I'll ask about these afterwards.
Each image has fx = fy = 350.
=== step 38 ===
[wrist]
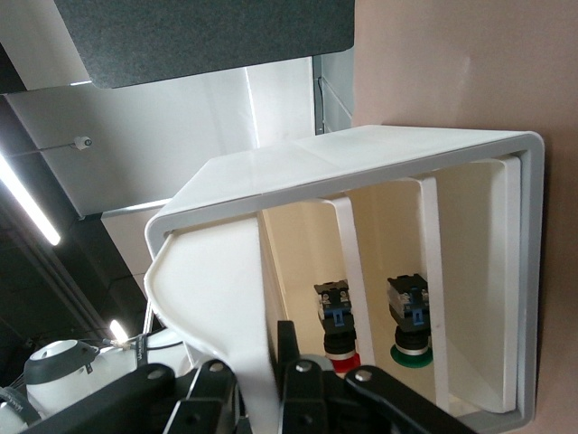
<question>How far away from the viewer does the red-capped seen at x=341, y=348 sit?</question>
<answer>It's about 32 cm away.</answer>
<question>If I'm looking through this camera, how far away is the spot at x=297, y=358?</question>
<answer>I'd estimate 13 cm.</answer>
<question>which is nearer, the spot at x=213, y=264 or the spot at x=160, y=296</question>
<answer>Looks like the spot at x=160, y=296.</answer>
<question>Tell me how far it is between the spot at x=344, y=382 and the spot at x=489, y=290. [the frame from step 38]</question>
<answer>Best guess: 28 cm.</answer>
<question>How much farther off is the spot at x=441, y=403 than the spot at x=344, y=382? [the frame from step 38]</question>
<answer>The spot at x=441, y=403 is farther by 21 cm.</answer>
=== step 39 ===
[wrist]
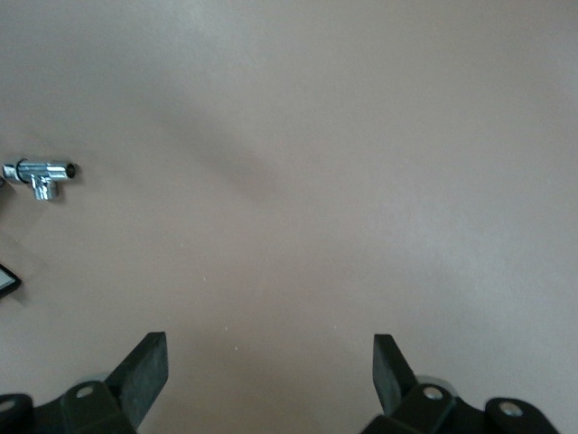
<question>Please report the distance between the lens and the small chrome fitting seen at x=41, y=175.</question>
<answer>Looks like 33 cm.</answer>
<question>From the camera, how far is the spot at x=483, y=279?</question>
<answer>About 35 cm from the camera.</answer>
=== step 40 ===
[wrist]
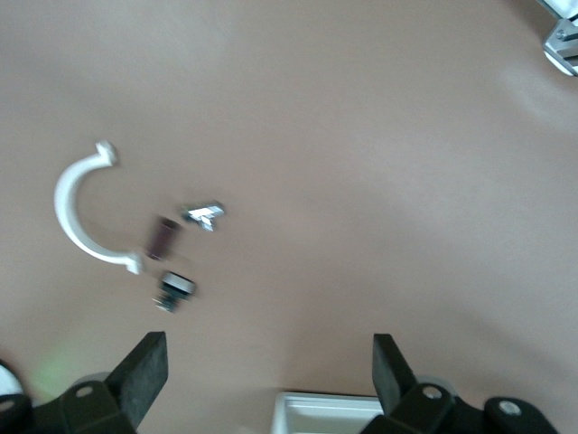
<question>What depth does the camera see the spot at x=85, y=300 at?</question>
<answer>It's 58 cm away.</answer>
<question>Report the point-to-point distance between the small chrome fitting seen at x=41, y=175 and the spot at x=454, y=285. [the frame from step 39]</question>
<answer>Straight line: 42 cm.</answer>
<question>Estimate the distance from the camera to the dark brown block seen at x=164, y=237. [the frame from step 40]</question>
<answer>54 cm, roughly.</answer>
